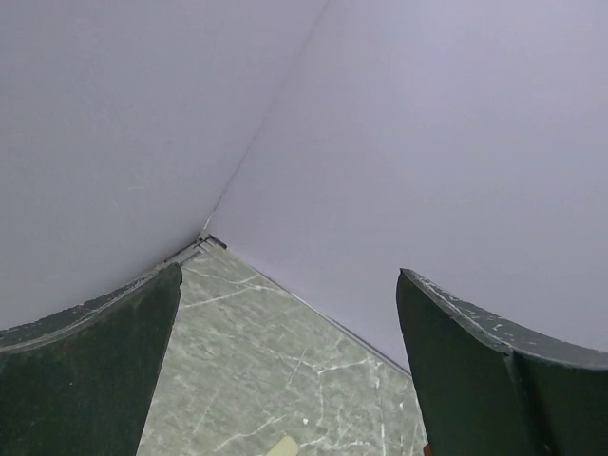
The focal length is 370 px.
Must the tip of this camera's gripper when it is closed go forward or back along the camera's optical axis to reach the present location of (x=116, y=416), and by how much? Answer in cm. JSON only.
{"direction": "back", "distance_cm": 5.0}

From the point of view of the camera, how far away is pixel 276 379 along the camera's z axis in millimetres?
606

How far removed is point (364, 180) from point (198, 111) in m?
0.371

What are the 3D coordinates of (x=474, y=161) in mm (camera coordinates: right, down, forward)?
(320, -129, 688)

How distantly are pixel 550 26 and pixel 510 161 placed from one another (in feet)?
0.720

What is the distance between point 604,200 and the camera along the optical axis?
2.131ft

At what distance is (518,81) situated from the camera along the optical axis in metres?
0.632

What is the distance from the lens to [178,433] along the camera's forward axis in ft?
1.464

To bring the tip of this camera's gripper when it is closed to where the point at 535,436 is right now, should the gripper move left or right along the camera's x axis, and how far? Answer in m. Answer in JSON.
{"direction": "right", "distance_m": 0.047}

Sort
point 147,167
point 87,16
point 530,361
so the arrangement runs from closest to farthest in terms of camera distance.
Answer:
1. point 530,361
2. point 87,16
3. point 147,167

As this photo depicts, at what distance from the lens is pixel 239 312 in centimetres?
69.1

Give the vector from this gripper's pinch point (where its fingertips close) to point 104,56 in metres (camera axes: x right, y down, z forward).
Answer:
(-0.156, -0.159, 0.151)

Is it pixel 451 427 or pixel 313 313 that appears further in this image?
pixel 313 313

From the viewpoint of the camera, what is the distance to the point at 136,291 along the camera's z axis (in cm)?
11.2

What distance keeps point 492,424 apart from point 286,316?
701 mm

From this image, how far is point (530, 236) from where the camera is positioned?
2.295 ft

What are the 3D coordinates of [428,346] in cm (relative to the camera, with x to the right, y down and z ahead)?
(3.8, 3.5, 11.1)

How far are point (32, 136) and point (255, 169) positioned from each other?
52.6 cm

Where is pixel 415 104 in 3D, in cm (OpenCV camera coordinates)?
(20.9, -23.2, 68.6)

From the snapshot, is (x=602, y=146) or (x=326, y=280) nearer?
(x=602, y=146)

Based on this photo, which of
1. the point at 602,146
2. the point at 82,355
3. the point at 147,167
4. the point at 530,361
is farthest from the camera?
the point at 602,146

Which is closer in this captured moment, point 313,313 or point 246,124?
point 246,124

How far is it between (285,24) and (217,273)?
1.531 feet

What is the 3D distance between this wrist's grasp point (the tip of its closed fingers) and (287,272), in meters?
0.701

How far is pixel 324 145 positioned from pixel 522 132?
0.360 meters

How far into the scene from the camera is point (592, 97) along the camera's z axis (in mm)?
611

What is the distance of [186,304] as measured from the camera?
24.86 inches
